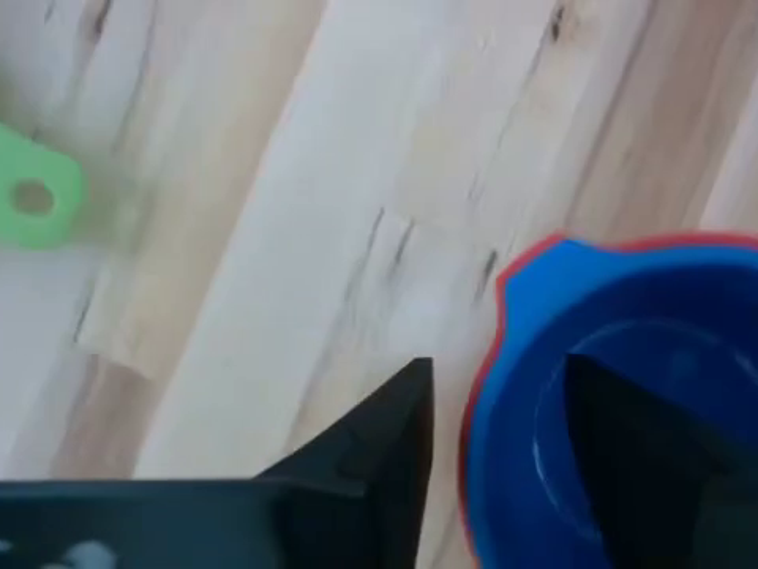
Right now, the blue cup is 5.5 cm from the gripper tips.
